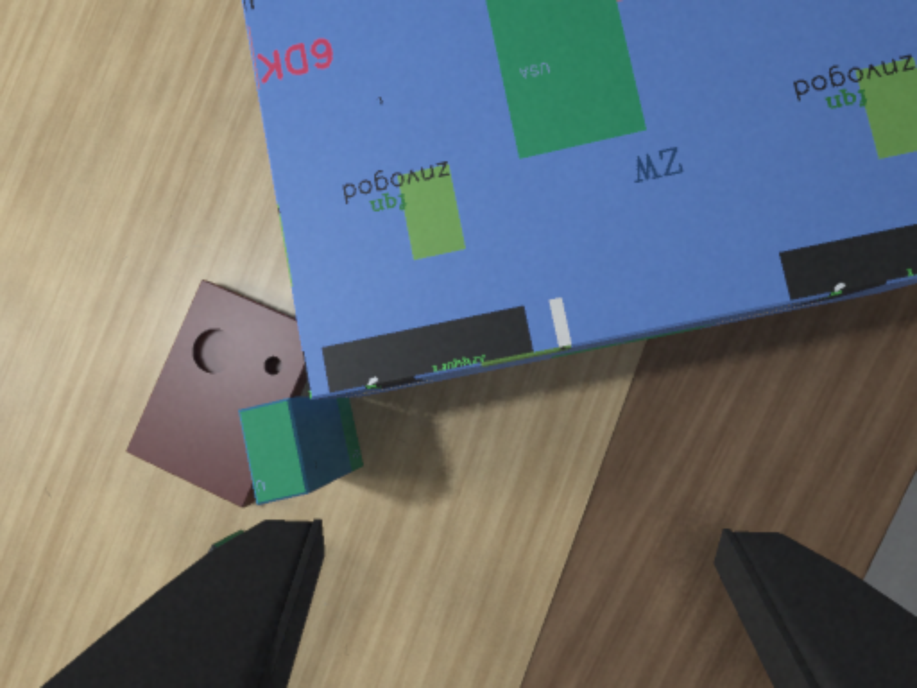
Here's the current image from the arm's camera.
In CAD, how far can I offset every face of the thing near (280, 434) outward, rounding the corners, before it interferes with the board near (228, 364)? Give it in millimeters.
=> 5 mm
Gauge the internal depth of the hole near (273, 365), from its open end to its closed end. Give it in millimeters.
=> 6 mm
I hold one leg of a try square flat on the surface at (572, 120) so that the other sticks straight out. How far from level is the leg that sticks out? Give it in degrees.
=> 90°
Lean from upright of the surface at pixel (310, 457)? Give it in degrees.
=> 1°
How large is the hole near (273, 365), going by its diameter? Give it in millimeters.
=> 7 mm
